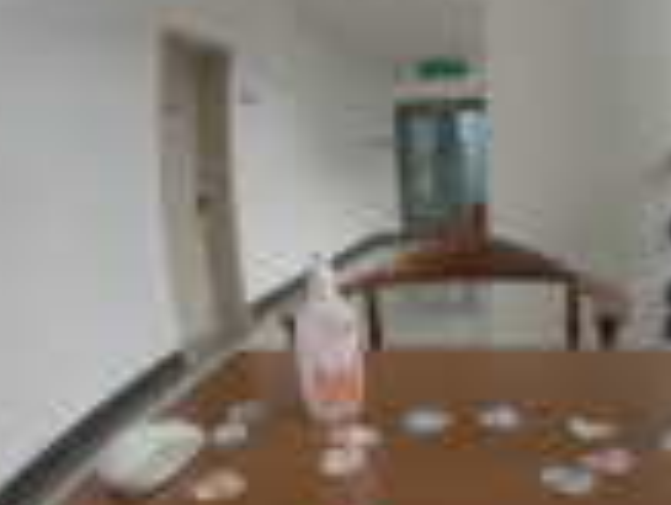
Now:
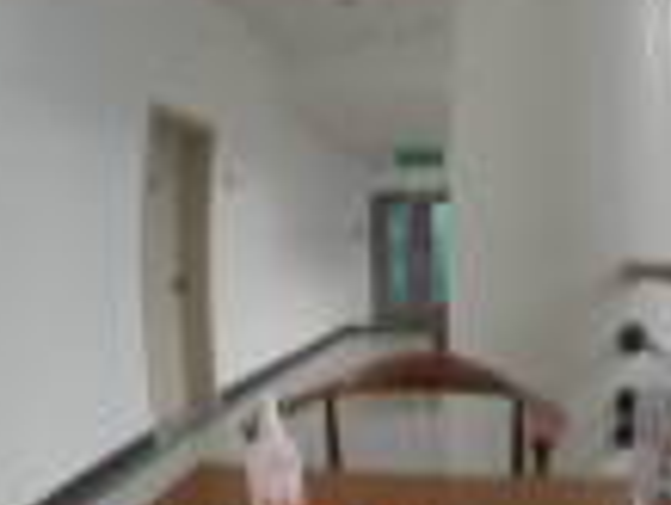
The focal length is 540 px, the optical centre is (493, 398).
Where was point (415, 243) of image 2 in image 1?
[442, 151]
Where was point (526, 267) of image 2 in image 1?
[572, 155]
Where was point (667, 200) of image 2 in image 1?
out of view
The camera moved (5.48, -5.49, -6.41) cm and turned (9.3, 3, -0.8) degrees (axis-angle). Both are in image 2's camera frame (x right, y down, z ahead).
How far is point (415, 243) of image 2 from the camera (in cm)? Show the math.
In image 1: (442, 151)
Lens distortion: too large to triangulate
Estimated depth ~ 734.5 cm
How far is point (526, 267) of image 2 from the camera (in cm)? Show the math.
In image 1: (572, 155)
Lens distortion: too large to triangulate
Estimated depth ~ 155.5 cm
